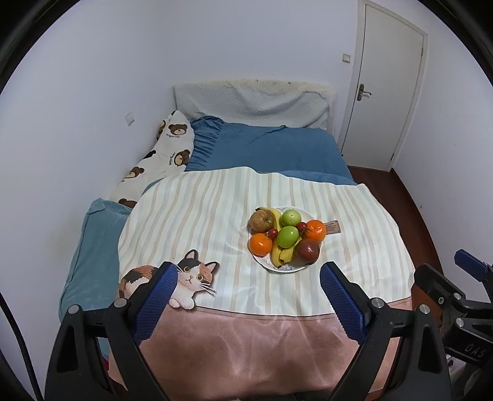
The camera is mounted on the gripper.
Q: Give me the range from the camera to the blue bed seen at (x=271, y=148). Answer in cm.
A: Roughly 132.9 cm
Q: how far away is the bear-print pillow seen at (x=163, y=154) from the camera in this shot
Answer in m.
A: Roughly 1.194 m
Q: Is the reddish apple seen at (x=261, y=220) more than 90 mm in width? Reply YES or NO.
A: NO
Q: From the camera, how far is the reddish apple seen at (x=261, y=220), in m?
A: Roughly 0.483 m
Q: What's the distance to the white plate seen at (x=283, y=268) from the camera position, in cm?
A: Roughly 46.0 cm
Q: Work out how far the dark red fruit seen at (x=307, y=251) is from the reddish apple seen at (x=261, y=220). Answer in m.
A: Roughly 0.142 m
